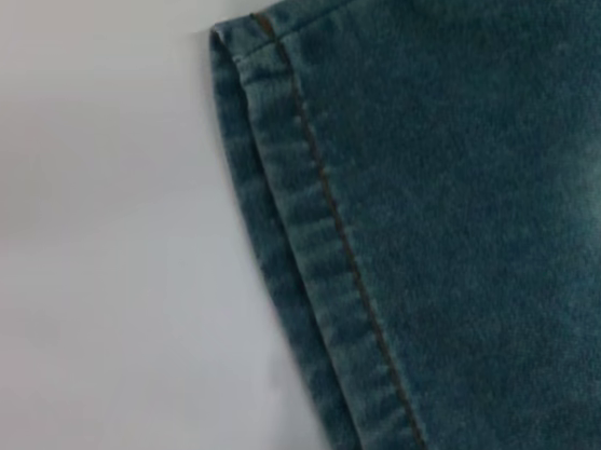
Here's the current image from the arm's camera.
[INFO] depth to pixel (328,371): 0.211 m
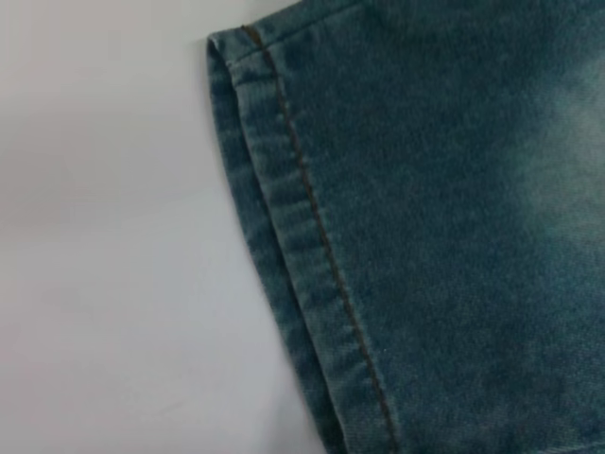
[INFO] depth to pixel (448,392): 0.211 m
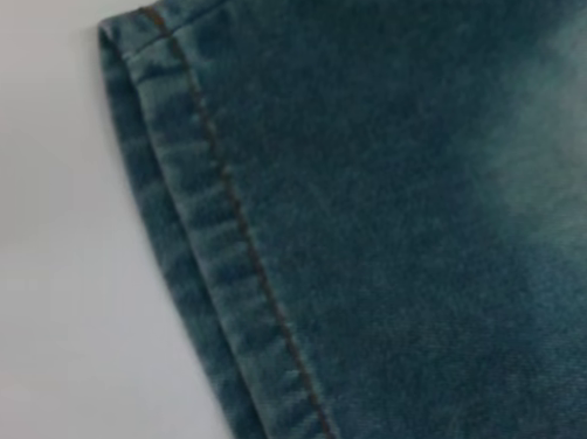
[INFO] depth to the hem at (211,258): 0.219 m
